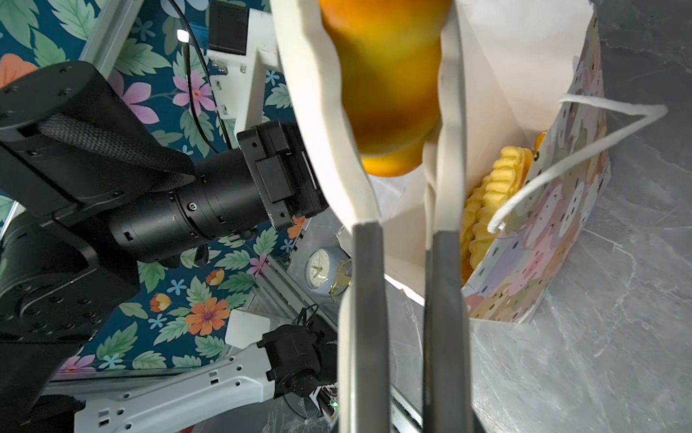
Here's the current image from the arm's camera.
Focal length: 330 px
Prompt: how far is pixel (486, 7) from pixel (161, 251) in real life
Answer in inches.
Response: 11.7

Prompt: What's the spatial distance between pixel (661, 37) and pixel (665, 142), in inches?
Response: 5.5

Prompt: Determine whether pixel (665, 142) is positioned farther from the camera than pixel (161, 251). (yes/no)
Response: Yes

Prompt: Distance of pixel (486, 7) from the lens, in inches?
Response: 9.6

